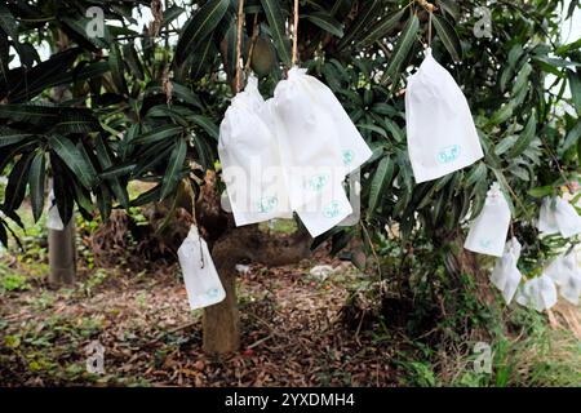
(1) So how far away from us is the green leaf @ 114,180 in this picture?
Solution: 1.89 m
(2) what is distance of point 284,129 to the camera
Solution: 1.60 m
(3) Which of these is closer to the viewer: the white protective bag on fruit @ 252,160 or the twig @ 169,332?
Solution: The white protective bag on fruit
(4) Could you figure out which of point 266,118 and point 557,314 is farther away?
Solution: Point 557,314
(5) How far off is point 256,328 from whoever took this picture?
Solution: 3.26 m
